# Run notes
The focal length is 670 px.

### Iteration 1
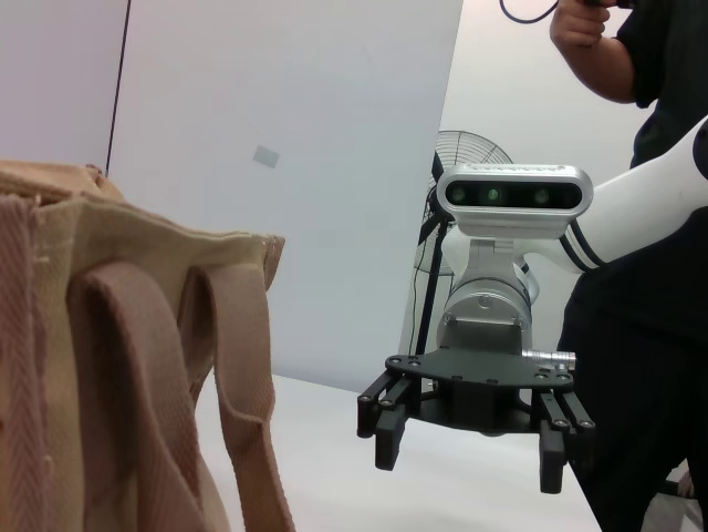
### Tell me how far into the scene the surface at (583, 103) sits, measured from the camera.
About 224.6 centimeters


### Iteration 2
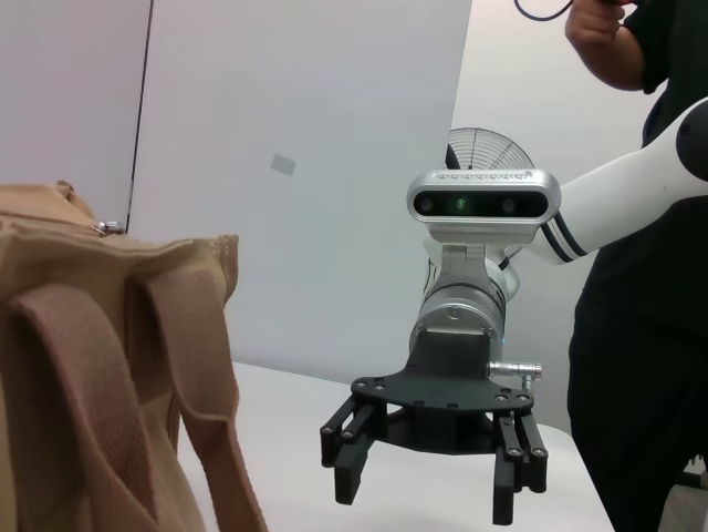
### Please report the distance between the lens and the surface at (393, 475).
About 64.4 centimeters

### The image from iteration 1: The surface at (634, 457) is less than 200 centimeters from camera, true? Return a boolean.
True

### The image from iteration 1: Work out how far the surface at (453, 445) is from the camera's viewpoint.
About 73.9 centimeters

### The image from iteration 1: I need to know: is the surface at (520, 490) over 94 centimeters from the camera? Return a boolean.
False

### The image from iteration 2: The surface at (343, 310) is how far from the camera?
About 90.4 centimeters

